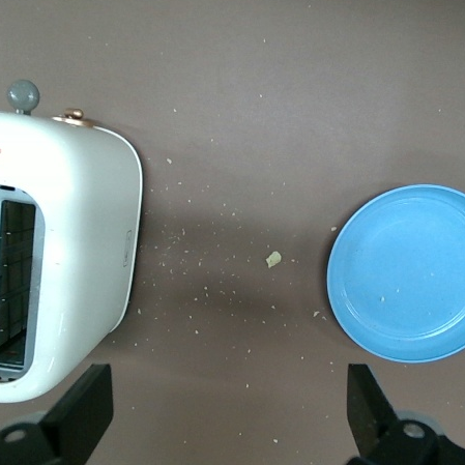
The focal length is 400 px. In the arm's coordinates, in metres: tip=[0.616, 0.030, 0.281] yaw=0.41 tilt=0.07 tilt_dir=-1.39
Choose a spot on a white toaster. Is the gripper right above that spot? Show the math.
White toaster: at (53, 185)
Where the gripper would land: (251, 235)
Error right in the image ~ -0.134 m
Error up in the image ~ 0.069 m
Image right, in the arm's axes = (cos(yaw), sin(yaw)) = (cos(0.41), sin(0.41)) = (0.917, 0.399)
Image up, in the arm's axes = (-sin(yaw), cos(yaw)) = (-0.399, 0.917)
Move = error right * image right + error up * image up = -0.134 * (0.917, 0.399) + 0.069 * (-0.399, 0.917) = (-0.150, 0.010) m
Target = tip + move = (0.616, 0.030) + (-0.150, 0.010) = (0.466, 0.040) m
Length of the move = sqrt((-0.150)**2 + 0.010**2) = 0.150 m
Lined up (within 0.02 m)? 0.150 >= 0.02, so no
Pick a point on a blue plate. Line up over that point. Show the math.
Blue plate: at (419, 272)
Where the gripper would land: (251, 235)
Error right in the image ~ 0.190 m
Error up in the image ~ -0.045 m
Image right, in the arm's axes = (cos(yaw), sin(yaw)) = (cos(0.41), sin(0.41)) = (0.917, 0.399)
Image up, in the arm's axes = (-sin(yaw), cos(yaw)) = (-0.399, 0.917)
Move = error right * image right + error up * image up = 0.190 * (0.917, 0.399) + (-0.045) * (-0.399, 0.917) = (0.192, 0.035) m
Target = tip + move = (0.616, 0.030) + (0.192, 0.035) = (0.808, 0.065) m
Length of the move = sqrt(0.192**2 + 0.035**2) = 0.195 m
Lined up to begin with (within 0.02 m)? 0.195 >= 0.02, so no
